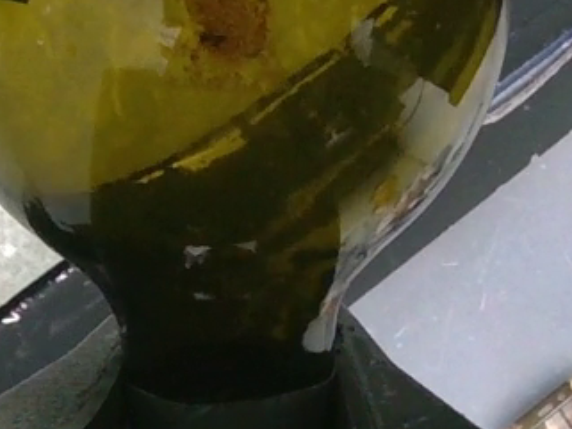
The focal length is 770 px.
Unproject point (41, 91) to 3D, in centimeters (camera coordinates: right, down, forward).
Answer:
(-2.6, -1.3, 8.1)

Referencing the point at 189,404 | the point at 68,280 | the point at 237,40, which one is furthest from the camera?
the point at 68,280

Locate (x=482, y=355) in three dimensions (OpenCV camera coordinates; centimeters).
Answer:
(11.5, 8.3, 45.3)

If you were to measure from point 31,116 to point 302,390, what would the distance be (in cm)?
5.0

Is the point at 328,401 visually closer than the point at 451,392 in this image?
Yes

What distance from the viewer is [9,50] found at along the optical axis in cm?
8.1

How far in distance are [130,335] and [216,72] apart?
0.042 metres

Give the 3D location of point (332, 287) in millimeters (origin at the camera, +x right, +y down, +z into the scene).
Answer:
(6, 10, 100)

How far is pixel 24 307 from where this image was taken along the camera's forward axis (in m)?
0.264

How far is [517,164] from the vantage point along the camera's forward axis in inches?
13.94

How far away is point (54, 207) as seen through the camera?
88 mm

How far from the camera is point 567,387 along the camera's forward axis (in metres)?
0.538

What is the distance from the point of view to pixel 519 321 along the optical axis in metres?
0.452

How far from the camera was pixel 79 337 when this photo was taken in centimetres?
28.4

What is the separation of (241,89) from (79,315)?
21.8 centimetres

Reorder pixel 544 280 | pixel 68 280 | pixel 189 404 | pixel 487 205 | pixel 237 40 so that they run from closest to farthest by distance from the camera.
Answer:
pixel 237 40
pixel 189 404
pixel 68 280
pixel 487 205
pixel 544 280

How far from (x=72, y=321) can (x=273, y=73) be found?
22.0 centimetres

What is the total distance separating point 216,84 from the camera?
0.253 feet

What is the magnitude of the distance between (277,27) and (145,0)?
1.3 centimetres

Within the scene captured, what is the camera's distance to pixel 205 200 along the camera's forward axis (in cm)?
8.3

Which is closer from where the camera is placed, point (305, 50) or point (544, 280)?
point (305, 50)
